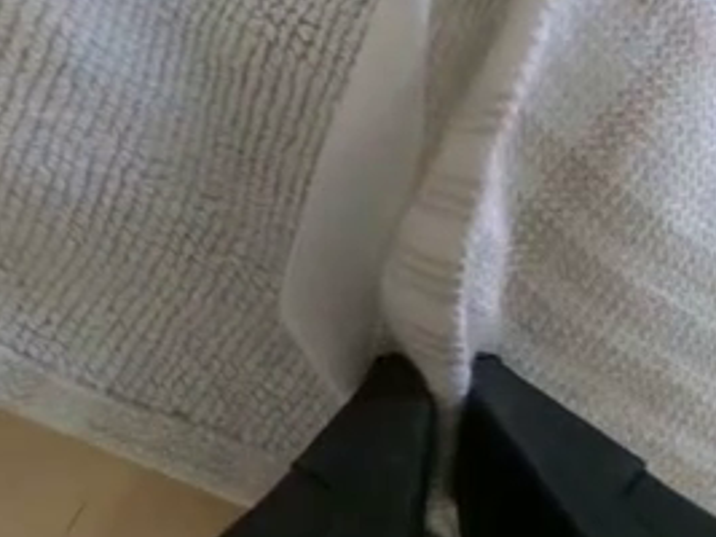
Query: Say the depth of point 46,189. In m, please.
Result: 0.095m
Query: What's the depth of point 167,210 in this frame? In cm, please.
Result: 10.0cm
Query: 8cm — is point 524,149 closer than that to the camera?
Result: no
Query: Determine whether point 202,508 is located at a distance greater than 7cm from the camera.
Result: yes
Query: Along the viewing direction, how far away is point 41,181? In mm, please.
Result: 95mm
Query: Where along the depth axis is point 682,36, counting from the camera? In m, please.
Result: 0.108m
